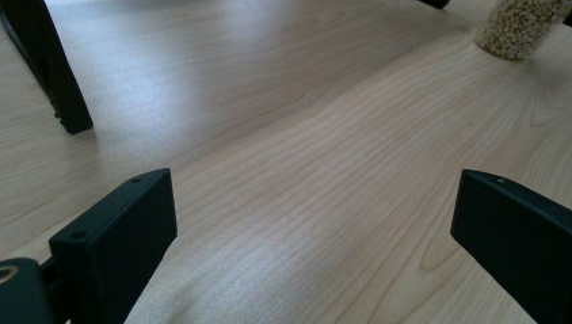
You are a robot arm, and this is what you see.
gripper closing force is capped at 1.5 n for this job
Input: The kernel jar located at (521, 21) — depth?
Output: Close to 29.3 cm.
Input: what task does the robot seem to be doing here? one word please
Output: reaching
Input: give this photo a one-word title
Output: tabletop
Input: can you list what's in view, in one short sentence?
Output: there's a light wood-grain surface, two black gripper fingers, a clear container of pale kernels and a dark leg-like post.
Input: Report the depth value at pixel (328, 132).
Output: Roughly 20.1 cm.
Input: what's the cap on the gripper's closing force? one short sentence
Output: the closing force is capped at 1.5 n.
